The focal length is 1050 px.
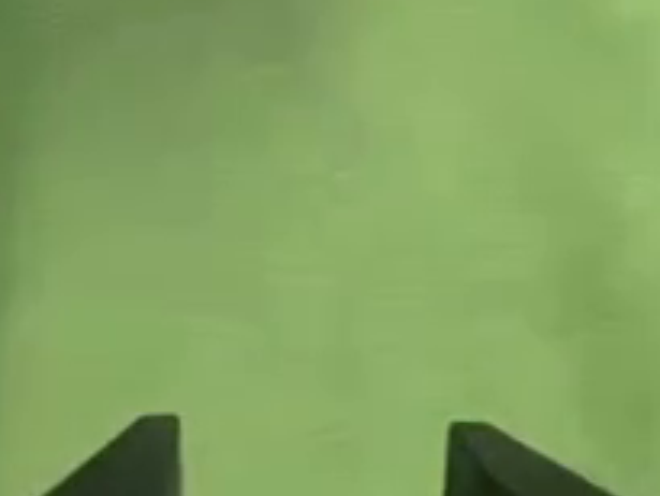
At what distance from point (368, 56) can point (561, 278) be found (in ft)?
0.18

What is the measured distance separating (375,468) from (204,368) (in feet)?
0.11

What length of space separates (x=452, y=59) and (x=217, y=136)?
44 mm

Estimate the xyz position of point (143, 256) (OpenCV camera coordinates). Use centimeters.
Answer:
(-3.3, 0.1, 18.2)

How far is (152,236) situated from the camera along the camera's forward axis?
18.3cm

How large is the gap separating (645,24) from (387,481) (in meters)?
0.09

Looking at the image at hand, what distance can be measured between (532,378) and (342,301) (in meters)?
0.03

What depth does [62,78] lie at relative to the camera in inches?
7.78

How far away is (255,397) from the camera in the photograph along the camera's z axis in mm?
170

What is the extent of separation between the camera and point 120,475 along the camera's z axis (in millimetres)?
86

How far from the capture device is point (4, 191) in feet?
0.62

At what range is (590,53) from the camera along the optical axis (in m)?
0.19

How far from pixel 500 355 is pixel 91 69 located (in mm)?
94

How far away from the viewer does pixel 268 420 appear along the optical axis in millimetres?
168

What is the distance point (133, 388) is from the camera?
17.2cm

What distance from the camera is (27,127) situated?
0.19 metres

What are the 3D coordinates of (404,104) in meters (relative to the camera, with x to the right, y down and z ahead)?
(0.012, -0.025, 0.189)

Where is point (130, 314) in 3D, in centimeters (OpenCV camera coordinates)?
(-3.5, 1.1, 17.8)
